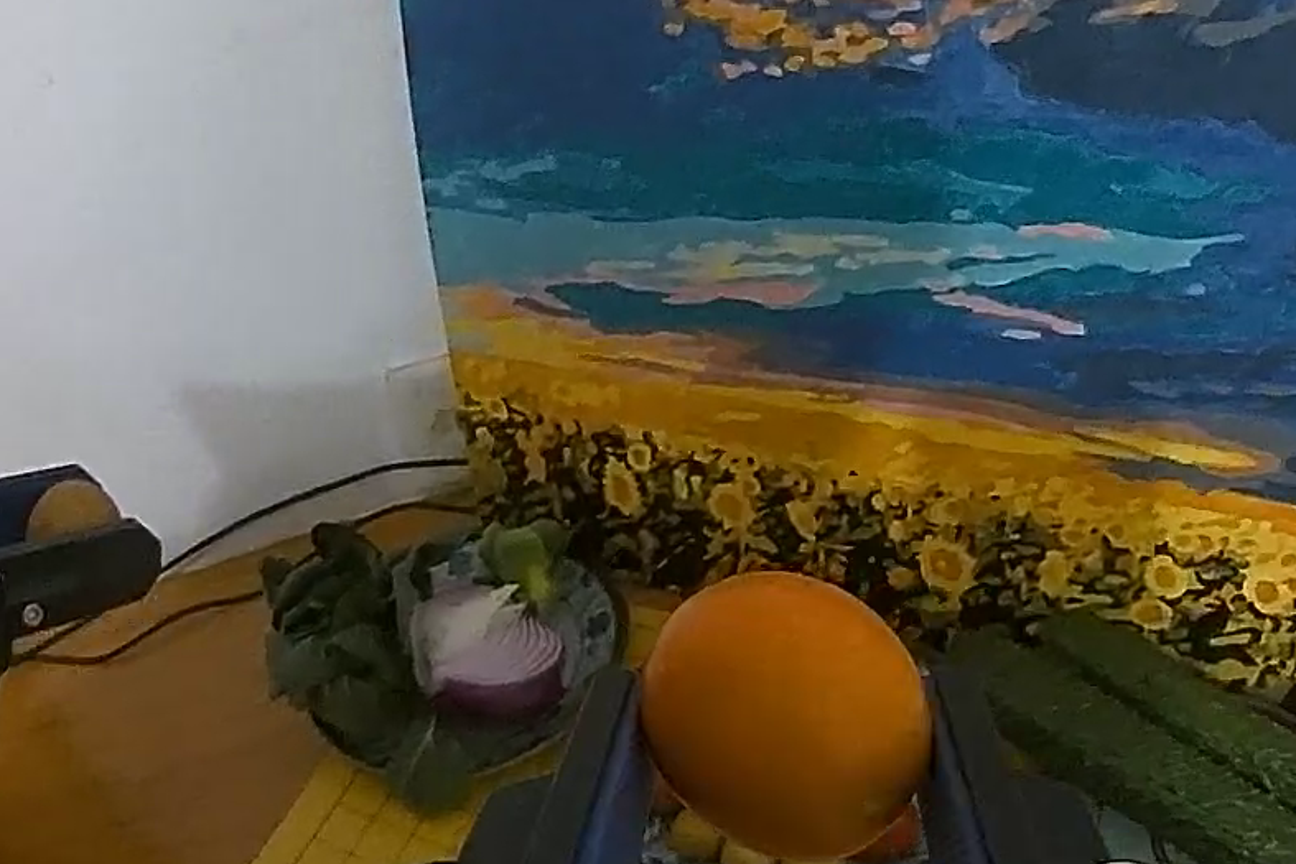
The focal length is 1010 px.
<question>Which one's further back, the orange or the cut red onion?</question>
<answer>the cut red onion</answer>
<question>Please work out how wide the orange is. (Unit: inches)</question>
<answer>1.3 inches</answer>
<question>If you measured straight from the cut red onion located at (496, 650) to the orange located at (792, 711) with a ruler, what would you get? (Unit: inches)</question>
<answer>14.7 inches</answer>
